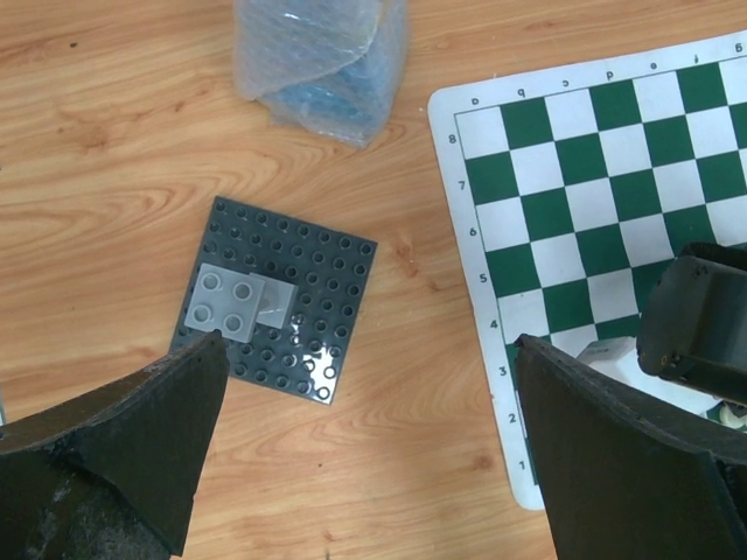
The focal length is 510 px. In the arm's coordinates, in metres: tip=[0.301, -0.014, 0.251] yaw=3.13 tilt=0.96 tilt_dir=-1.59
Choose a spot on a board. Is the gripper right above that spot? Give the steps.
Board: pixel (619, 158)
Where the gripper would land: (367, 328)
Gap right in the image ≈ 0.198 m
Gap up in the image ≈ 0.137 m
Image right, in the arm's axes = (cos(yaw), sin(yaw)) = (cos(3.13), sin(3.13)) = (-1.000, 0.012)
Image up, in the arm's axes = (-sin(yaw), cos(yaw)) = (-0.012, -1.000)
Move = gap right * image right + gap up * image up = 0.198 * (-1.000, 0.012) + 0.137 * (-0.012, -1.000) = (-0.200, -0.135) m
Target = tip + move = (0.301, -0.014) + (-0.200, -0.135) = (0.101, -0.149) m
Distance to move = sqrt((-0.200)^2 + (-0.135)^2) = 0.241 m
Lined up (within 0.02 m)? 0.241 >= 0.02, so no
